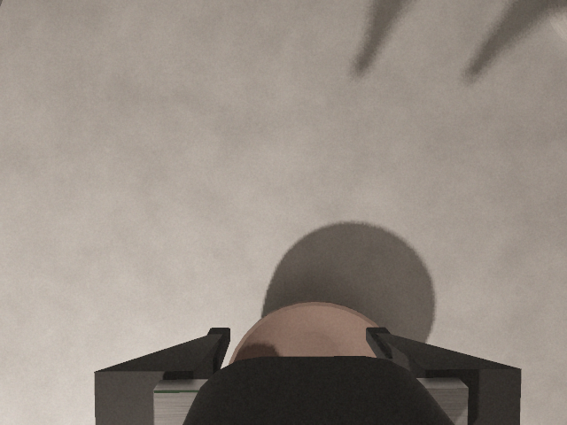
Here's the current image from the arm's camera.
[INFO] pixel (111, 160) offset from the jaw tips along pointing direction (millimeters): 130
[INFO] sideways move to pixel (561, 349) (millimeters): 257 to the right
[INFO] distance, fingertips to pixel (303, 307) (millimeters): 105
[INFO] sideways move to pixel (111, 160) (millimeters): 169 to the left
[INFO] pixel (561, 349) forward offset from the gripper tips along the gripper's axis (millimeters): 117
